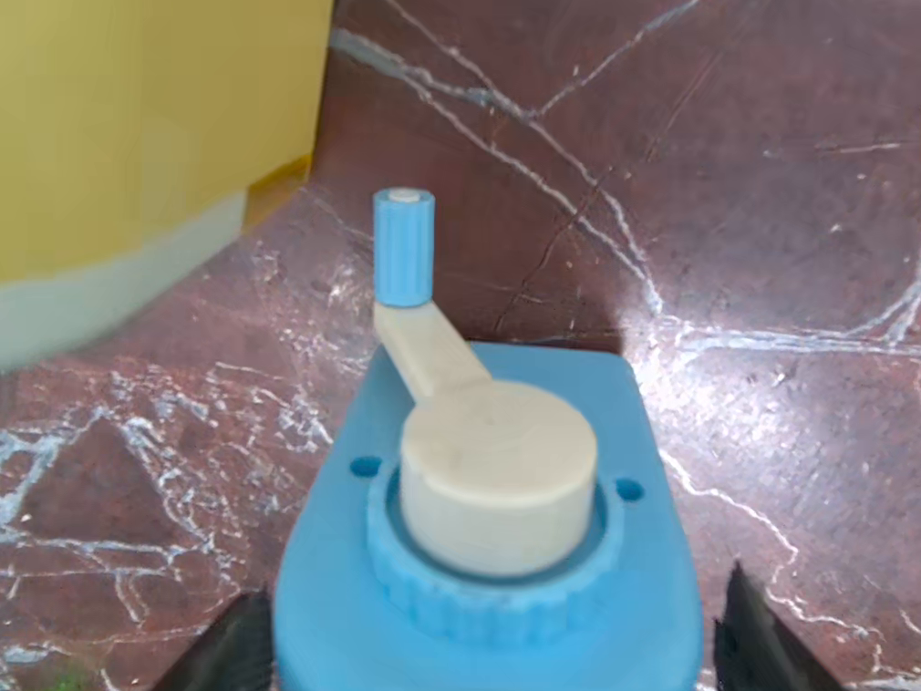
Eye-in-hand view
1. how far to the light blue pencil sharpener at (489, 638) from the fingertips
Roughly 2.9 cm.
